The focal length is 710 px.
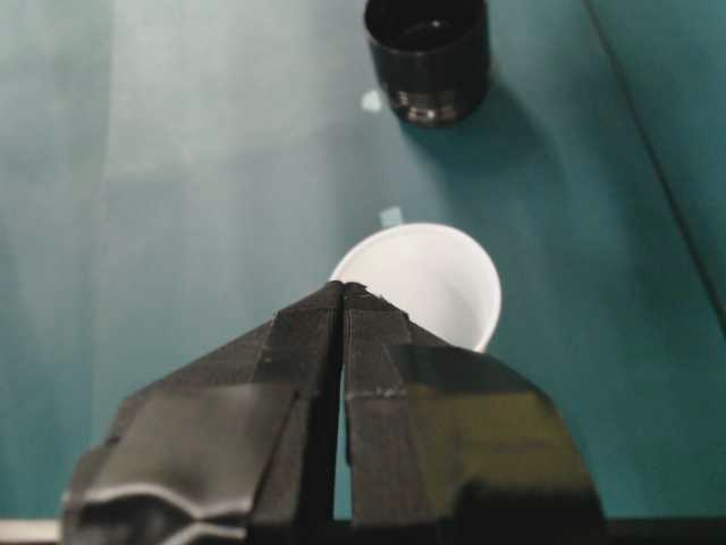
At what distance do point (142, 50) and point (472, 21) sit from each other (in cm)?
25.4

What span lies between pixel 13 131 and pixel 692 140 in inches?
18.42

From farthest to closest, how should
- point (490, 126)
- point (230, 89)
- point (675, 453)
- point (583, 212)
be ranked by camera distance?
point (230, 89)
point (490, 126)
point (583, 212)
point (675, 453)

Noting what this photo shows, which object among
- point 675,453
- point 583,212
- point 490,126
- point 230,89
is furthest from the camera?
point 230,89

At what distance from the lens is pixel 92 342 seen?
422 millimetres

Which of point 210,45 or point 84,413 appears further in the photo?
point 210,45

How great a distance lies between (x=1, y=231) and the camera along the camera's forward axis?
18.84 inches

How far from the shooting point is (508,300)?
0.380 m

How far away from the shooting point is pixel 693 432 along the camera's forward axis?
0.332 meters

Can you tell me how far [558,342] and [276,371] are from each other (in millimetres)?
305

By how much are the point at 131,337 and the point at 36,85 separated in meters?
0.253

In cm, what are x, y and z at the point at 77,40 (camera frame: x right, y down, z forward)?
(-23.7, -21.0, 55.6)

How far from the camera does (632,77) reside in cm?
43.0

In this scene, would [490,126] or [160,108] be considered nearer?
[490,126]

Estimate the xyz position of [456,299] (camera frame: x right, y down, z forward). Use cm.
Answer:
(4.0, -0.3, 36.3)

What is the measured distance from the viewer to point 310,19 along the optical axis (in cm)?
51.1

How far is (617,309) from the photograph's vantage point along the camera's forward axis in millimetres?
366

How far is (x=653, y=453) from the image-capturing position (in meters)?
0.331

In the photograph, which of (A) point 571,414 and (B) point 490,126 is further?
(B) point 490,126

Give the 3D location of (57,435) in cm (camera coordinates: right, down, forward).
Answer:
(-18.1, 7.3, 39.8)

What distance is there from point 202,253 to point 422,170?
0.143m

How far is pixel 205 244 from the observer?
1.437ft

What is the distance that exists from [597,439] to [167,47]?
416 millimetres
